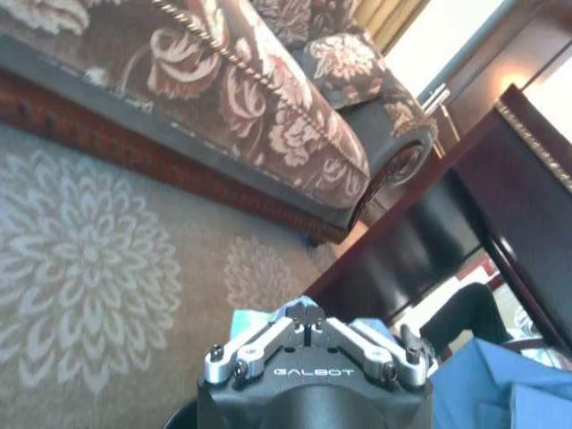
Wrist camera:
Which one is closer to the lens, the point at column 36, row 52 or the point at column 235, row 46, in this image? The point at column 36, row 52, by the look of it.
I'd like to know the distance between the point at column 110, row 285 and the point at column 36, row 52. roughly 364 millimetres
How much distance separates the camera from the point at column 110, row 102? 618 millimetres or so.
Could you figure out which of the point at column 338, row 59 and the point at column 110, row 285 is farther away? The point at column 338, row 59 is farther.
